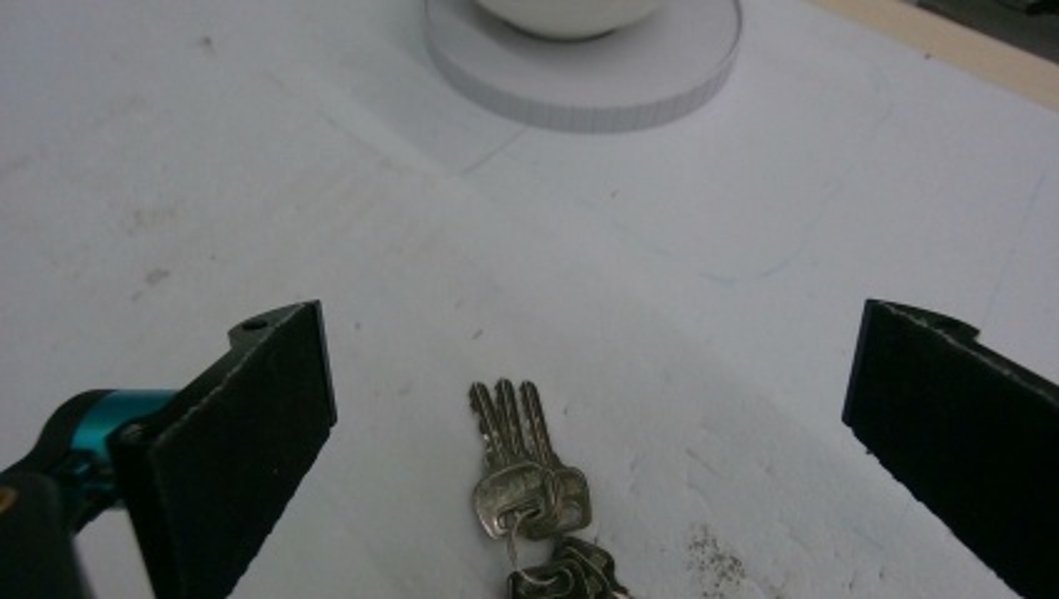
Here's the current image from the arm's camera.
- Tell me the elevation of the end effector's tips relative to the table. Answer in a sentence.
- The tips are 0.081 m up.
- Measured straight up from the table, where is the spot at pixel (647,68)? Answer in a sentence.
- It's 0.015 m up.
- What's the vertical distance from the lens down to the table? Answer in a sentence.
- The camera is at 0.182 m.
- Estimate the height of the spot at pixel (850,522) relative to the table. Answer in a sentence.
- Its height is 0.000 m.
